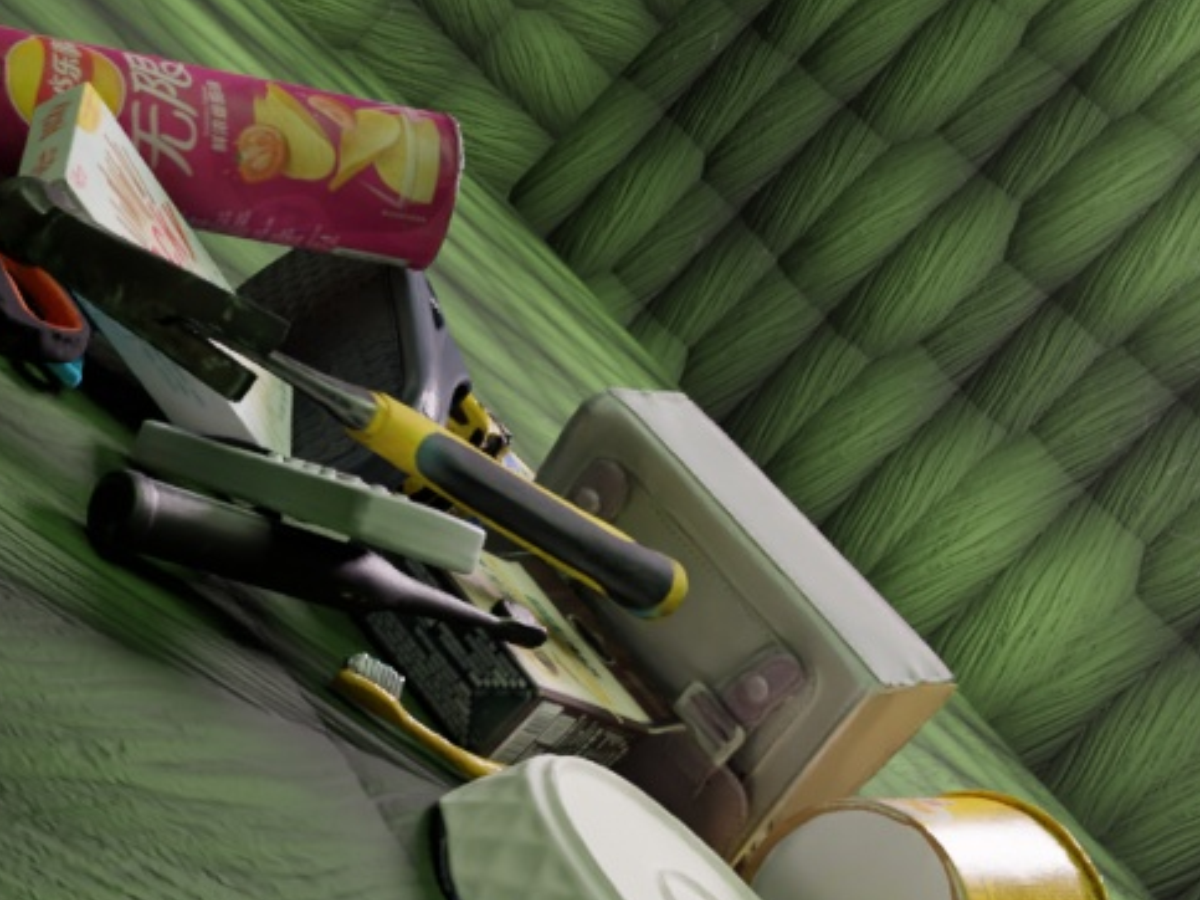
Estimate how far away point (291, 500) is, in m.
0.796
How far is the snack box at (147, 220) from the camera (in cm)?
88.9
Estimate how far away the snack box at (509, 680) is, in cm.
94.6
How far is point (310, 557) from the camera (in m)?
0.794
